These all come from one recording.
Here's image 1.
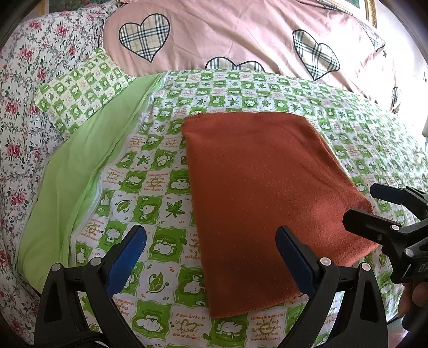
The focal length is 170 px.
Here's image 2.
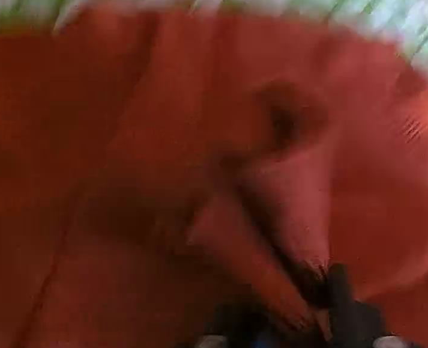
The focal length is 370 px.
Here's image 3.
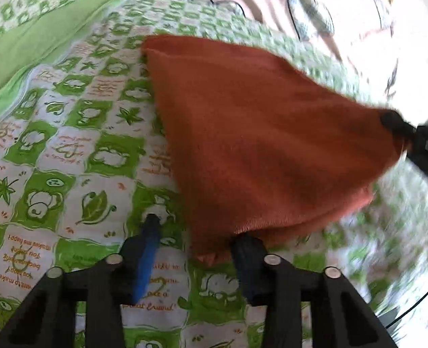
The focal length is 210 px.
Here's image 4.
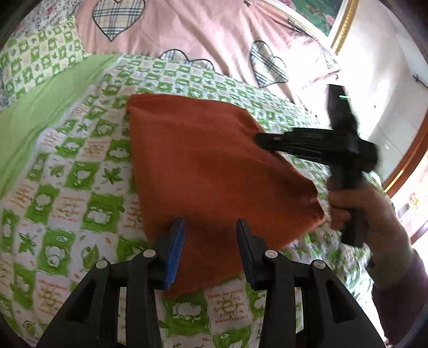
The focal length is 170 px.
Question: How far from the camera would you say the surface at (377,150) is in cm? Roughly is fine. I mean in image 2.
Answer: approx. 20 cm

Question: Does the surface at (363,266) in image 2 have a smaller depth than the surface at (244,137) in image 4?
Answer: yes

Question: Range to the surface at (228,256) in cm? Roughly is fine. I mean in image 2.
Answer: approx. 13 cm

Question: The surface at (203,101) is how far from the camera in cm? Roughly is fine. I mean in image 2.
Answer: approx. 17 cm

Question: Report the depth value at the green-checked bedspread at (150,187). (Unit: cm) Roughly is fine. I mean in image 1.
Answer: approx. 25 cm

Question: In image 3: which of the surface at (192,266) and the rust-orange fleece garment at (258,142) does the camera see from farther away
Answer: the rust-orange fleece garment at (258,142)

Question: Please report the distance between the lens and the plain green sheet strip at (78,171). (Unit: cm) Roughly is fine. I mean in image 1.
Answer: approx. 26 cm

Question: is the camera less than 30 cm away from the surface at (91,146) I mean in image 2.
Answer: yes

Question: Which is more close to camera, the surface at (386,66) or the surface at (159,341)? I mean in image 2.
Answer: the surface at (159,341)

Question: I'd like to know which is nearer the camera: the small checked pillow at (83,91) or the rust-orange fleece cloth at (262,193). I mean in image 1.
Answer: the rust-orange fleece cloth

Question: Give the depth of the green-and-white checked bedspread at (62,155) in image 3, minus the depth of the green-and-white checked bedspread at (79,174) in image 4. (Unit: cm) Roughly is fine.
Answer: -2 cm

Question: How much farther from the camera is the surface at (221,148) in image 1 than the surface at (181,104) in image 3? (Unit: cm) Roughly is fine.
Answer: 7 cm

